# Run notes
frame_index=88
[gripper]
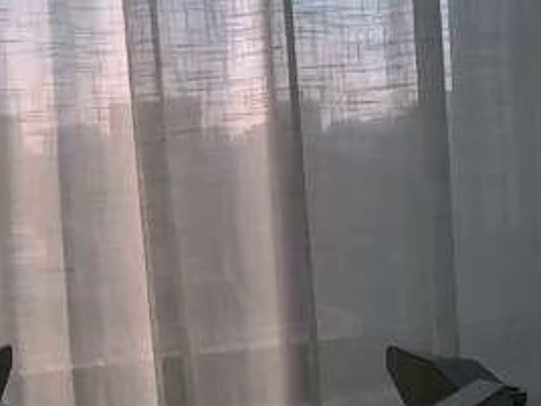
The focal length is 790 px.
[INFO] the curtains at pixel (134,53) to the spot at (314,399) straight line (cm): 43.3
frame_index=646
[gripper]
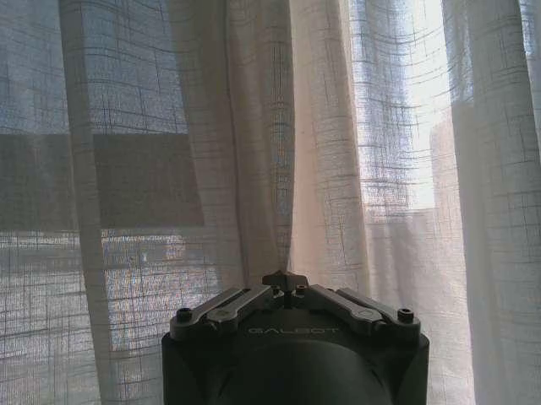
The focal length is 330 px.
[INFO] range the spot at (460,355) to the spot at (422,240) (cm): 10.5
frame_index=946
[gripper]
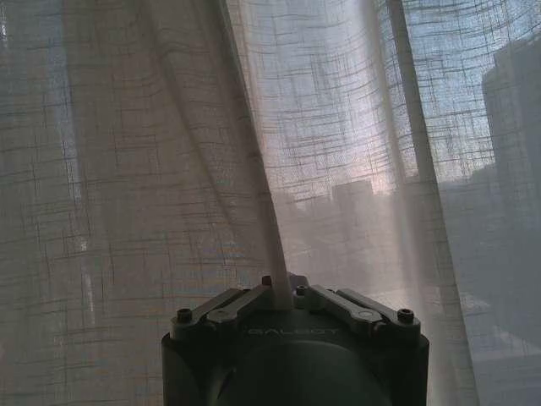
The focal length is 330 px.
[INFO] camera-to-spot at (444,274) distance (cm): 27.1
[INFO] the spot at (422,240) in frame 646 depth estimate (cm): 30.5
